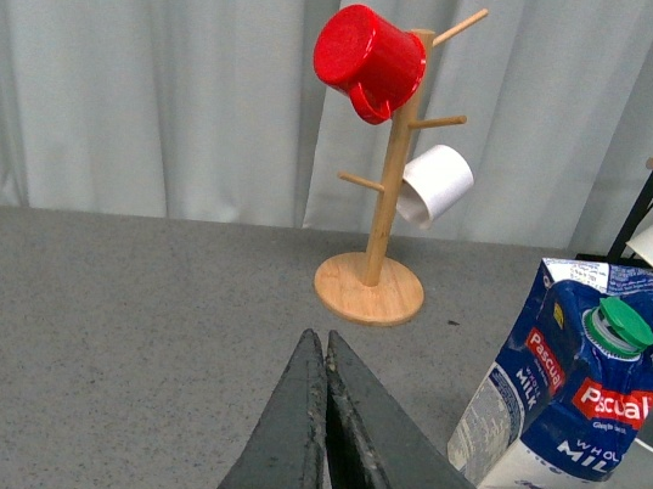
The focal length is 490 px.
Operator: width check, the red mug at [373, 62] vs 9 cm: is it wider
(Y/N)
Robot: N
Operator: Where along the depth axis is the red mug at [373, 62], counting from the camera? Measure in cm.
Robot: Roughly 38.1 cm from the viewpoint.
